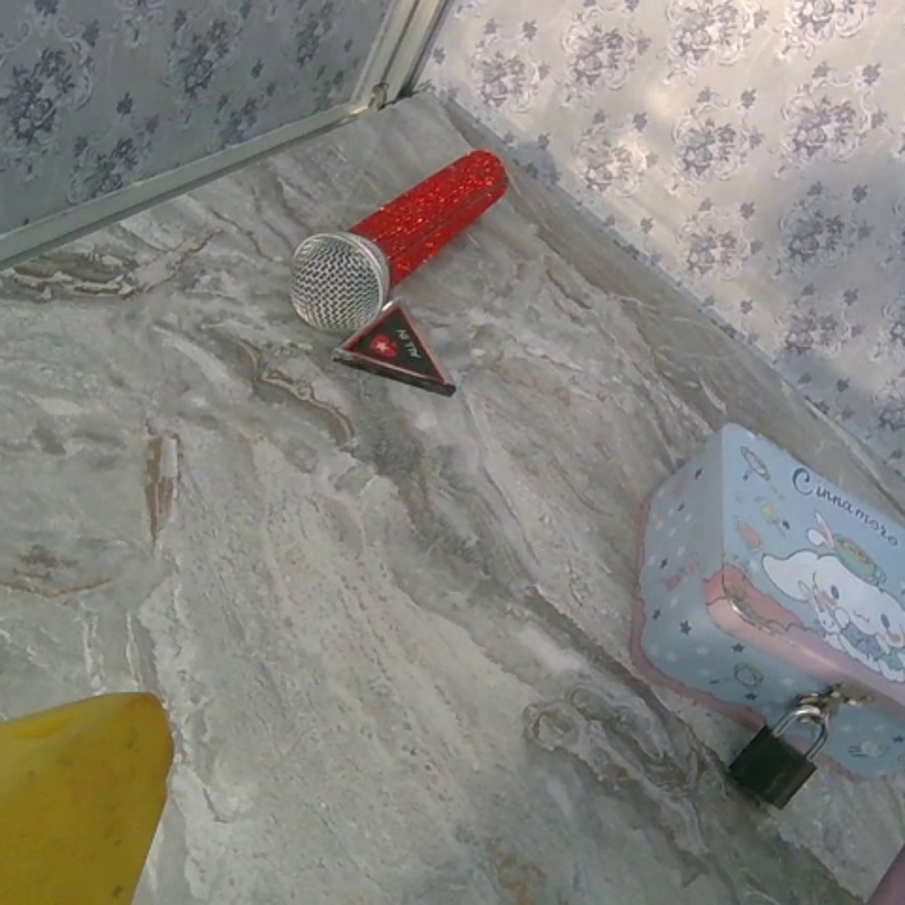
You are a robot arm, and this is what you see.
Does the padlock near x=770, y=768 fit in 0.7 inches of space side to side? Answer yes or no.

no

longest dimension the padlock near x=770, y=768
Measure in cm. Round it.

roughly 5 centimetres

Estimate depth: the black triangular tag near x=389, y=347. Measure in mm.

roughly 403 millimetres

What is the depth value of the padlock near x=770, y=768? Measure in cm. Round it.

roughly 35 centimetres

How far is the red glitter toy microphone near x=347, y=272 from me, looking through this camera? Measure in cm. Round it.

roughly 36 centimetres

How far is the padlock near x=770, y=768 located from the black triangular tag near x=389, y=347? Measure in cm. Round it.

roughly 29 centimetres

